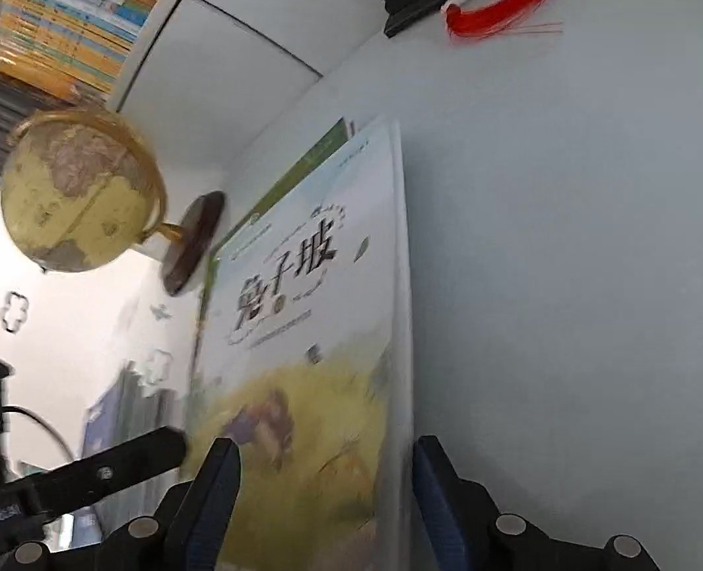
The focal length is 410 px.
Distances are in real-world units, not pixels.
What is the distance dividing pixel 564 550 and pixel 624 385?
4.5cm

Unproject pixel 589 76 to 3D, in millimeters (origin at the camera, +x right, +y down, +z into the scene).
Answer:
(98, -90, 132)

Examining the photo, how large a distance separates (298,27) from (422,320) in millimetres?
333

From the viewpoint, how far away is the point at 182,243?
1.421ft

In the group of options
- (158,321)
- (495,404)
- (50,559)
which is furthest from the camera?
(158,321)

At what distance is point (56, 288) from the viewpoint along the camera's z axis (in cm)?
142.5

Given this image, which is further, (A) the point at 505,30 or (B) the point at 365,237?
(A) the point at 505,30

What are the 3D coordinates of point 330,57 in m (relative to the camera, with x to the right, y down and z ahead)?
(-0.017, -0.232, 0.365)

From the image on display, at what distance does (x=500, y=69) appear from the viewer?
177 millimetres

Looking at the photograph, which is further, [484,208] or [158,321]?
[158,321]

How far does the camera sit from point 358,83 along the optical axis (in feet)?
0.992

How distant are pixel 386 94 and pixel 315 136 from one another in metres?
0.082

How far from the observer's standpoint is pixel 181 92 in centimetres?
40.3

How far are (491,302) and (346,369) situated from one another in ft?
0.176

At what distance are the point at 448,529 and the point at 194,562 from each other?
2.14 inches

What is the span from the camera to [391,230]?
15.1 centimetres

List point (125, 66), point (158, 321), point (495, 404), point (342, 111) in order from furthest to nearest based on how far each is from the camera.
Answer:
point (158, 321) → point (125, 66) → point (342, 111) → point (495, 404)

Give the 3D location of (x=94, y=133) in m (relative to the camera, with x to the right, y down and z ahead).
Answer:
(-0.235, -0.154, 0.309)

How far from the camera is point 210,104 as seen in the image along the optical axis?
0.419 metres

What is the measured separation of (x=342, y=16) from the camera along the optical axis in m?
0.323

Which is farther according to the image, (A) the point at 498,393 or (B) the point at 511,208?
(B) the point at 511,208

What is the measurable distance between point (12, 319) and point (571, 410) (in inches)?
72.64

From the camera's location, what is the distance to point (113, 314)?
1583 mm
